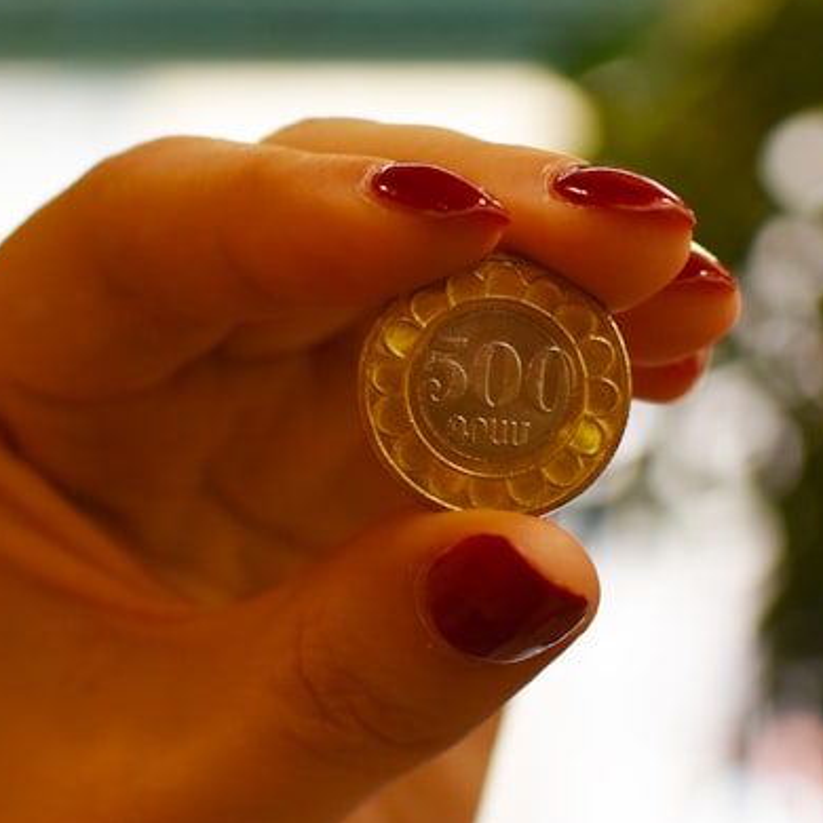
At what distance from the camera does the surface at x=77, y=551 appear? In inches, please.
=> 10.1 inches.
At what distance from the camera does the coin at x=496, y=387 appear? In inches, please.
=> 9.6 inches.
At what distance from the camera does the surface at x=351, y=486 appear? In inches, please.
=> 10.9 inches.
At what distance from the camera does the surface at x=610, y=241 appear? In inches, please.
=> 9.3 inches.
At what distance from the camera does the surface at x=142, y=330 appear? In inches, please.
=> 9.8 inches.
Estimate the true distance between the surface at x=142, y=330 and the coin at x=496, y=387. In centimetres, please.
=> 3.0 centimetres.
